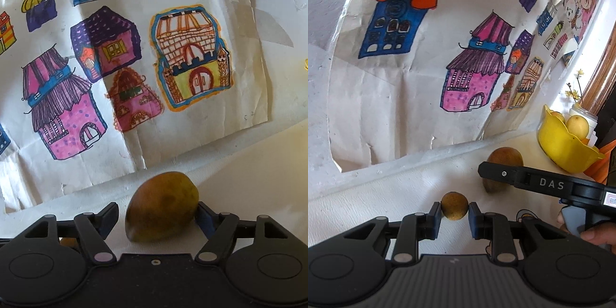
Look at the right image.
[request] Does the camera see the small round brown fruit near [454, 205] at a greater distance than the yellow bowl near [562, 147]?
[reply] No
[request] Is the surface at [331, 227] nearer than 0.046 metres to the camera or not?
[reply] No
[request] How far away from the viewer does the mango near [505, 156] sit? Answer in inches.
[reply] ~8.3 inches
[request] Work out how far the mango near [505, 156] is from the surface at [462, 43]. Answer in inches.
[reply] ~5.4 inches
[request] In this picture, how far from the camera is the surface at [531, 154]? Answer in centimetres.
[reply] ~37.8 centimetres
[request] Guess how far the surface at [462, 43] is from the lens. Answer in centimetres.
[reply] ~12.5 centimetres
